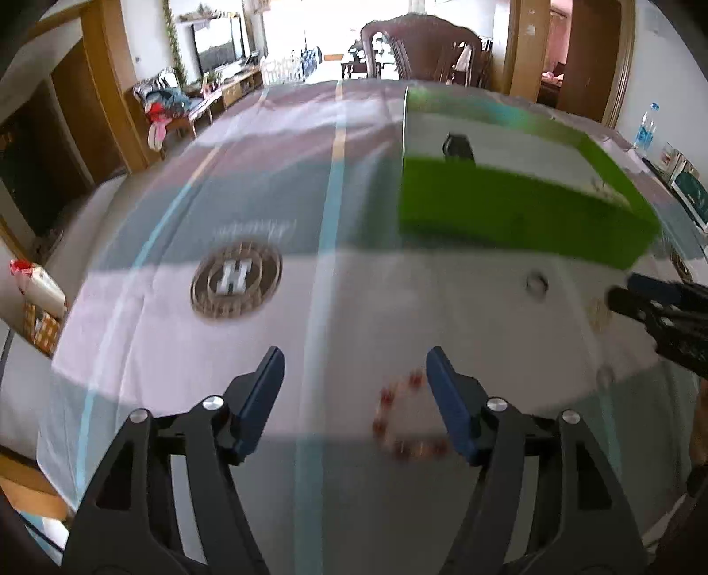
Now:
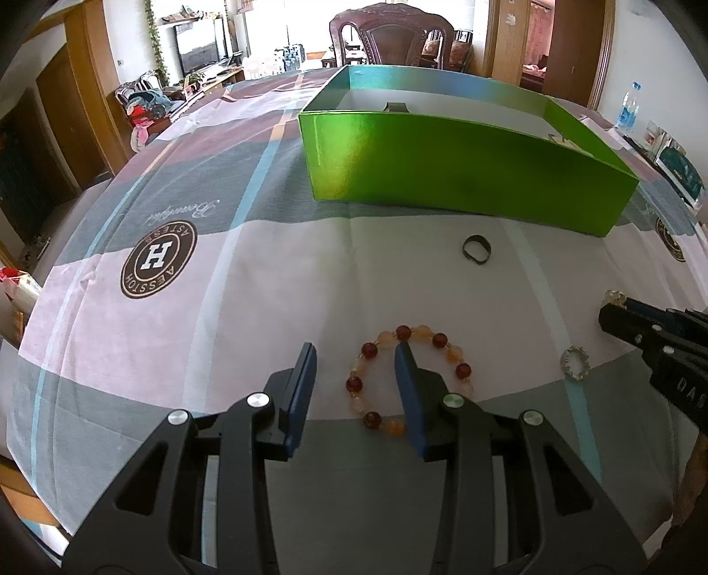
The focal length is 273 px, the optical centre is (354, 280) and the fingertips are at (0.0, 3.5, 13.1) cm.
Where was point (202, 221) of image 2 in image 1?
[282, 244]
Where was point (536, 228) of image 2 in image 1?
[576, 262]
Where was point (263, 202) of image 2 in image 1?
[348, 230]
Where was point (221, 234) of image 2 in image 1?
[309, 259]
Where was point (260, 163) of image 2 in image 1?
[331, 185]
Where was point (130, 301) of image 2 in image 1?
[208, 324]
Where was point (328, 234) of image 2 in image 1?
[416, 266]
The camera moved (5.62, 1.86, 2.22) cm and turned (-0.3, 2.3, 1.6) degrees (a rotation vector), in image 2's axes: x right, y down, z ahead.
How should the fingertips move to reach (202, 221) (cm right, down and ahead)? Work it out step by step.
Match in image 1: (282, 244)
Lens distortion: too large to triangulate
Depth by eye ≈ 19.8 cm
Right of the camera ≈ -12.6 cm
Down from the camera ≈ -4.9 cm
From the fingertips = (right, down, depth) − fingertips = (-12.6, -4.9, 19.8) − (0.0, 3.5, 13.1) = (-12.6, -8.4, 6.7) cm
Between the fingers? no
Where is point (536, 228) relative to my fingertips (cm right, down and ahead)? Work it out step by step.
Match in image 1: (576, 262)
Lens distortion: too large to triangulate
Depth by eye ≈ 18.1 cm
Right of the camera ≈ 14.7 cm
Down from the camera ≈ -4.2 cm
From the fingertips = (right, down, depth) − fingertips = (14.7, -4.2, 18.1) − (0.0, 3.5, 13.1) = (14.7, -7.7, 5.0) cm
Between the fingers? no
